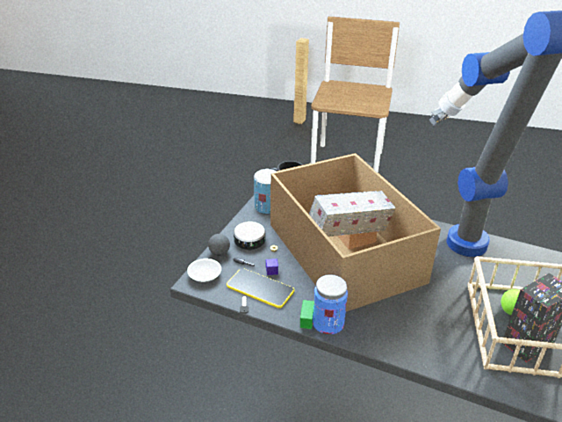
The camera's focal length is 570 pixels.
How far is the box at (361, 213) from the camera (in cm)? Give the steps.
True size ~ 21.1 cm
Edges: (311, 217), (393, 211)
Size in the image = sqrt((393 - 311)**2 + (217 - 211)**2) = 82 px
Depth = focal length * true size / size in the image = 570 * 21.1 / 82 = 146.7 cm
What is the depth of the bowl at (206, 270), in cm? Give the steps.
True size ~ 7.8 cm
Edges: (188, 270), (219, 270)
Size in the image = 219 - 188 = 31 px
Depth = focal length * true size / size in the image = 570 * 7.8 / 31 = 143.4 cm
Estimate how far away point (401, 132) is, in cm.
399.3
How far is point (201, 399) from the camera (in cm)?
216.5
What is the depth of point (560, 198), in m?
3.336
